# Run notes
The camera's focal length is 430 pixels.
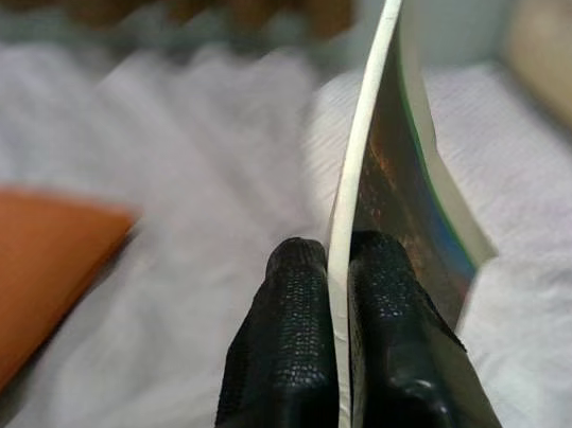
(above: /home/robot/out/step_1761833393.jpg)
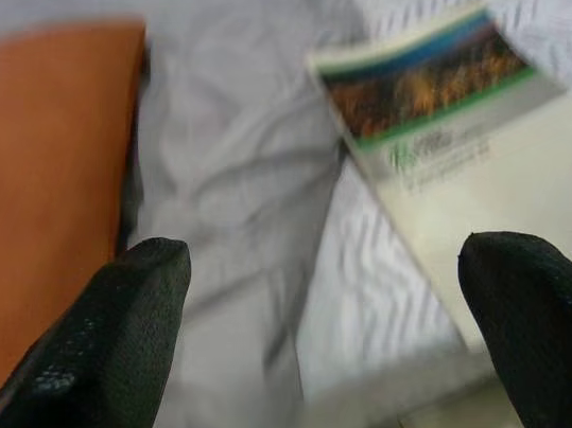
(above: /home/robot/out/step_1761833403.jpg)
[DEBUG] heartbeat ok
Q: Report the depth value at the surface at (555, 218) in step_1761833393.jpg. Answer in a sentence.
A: Judging by eye, the surface at (555, 218) in step_1761833393.jpg is 56.6 cm from the camera.
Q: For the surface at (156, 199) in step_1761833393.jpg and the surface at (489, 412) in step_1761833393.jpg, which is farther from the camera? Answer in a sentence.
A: Of the surface at (156, 199) in step_1761833393.jpg and the surface at (489, 412) in step_1761833393.jpg, the one farther from the camera is the surface at (156, 199) in step_1761833393.jpg.
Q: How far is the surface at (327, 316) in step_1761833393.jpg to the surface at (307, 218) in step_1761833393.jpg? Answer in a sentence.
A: The distance of the surface at (327, 316) in step_1761833393.jpg from the surface at (307, 218) in step_1761833393.jpg is about 47.9 cm.
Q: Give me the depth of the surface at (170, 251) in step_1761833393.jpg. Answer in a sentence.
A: The surface at (170, 251) in step_1761833393.jpg sits 50.5 cm from the camera.
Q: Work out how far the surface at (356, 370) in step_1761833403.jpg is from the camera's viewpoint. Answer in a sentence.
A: The surface at (356, 370) in step_1761833403.jpg lies at roughly 31.7 cm from the camera.
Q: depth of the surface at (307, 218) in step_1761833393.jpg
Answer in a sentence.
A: The estimated depth of the surface at (307, 218) in step_1761833393.jpg from the camera is 54.6 cm.
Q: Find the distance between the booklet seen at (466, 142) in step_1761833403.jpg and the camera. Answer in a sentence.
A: The distance between the lens and the booklet seen at (466, 142) in step_1761833403.jpg is 36.8 cm.
